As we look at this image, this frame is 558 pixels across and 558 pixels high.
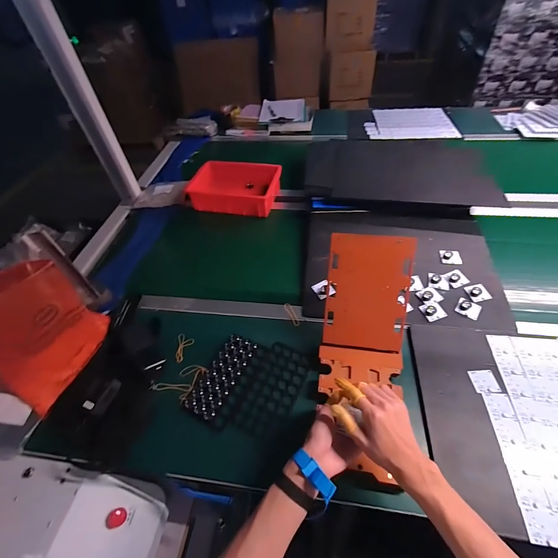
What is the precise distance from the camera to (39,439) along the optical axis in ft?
1.860

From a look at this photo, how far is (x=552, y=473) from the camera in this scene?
1.581ft

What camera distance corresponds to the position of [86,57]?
2.074 m

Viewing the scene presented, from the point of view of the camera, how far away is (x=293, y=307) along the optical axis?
737 mm

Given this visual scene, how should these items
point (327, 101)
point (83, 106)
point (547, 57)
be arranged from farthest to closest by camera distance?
point (327, 101) → point (547, 57) → point (83, 106)

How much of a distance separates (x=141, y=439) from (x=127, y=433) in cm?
3.1

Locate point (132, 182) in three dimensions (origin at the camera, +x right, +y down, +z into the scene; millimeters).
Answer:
(-523, -343, 1047)

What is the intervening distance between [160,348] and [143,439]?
18.7 cm

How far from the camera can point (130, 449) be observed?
538mm

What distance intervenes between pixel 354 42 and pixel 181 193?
190.3cm

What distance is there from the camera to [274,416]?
0.578 meters

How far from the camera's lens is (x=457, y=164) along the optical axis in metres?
1.060

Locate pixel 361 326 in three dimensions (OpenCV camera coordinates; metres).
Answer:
(0.171, 0.098, 0.607)

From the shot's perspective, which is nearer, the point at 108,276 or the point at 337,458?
the point at 337,458

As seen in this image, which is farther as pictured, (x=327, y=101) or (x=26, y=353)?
(x=327, y=101)

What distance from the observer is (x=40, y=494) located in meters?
0.530

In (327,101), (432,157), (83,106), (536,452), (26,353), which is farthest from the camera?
(327,101)

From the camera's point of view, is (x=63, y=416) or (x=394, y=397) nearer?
(x=394, y=397)

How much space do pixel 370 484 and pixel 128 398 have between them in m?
0.479

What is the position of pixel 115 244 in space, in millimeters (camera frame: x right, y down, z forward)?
(-541, -114, 974)

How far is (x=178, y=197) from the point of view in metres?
1.031

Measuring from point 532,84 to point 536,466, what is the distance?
2.303 metres

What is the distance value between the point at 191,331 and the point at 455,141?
4.205ft
